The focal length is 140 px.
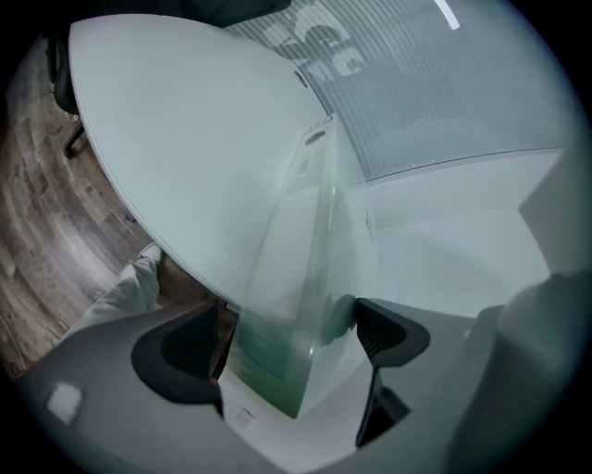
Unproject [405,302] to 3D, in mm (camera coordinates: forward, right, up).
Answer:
(425, 431, -262)

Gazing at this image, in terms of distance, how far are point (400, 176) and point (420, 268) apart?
399 millimetres

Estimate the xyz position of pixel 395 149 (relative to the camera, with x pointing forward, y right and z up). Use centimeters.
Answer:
(42.7, 39.8, 33.6)

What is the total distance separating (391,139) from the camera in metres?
0.407

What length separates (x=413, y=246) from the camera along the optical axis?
1.736 ft

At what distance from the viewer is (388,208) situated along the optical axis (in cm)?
60.6

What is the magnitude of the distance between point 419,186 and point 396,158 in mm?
167

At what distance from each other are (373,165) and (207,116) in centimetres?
61.6

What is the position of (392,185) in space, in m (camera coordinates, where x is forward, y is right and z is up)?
(0.525, 0.436, 0.219)

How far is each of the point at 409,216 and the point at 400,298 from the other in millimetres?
404

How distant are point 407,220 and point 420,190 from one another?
0.572 ft

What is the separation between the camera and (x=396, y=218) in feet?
2.035

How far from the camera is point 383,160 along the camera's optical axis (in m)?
0.479

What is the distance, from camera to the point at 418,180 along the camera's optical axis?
0.457 metres

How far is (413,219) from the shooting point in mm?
582

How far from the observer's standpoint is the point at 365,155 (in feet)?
1.613

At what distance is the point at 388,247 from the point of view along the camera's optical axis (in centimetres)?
59.8
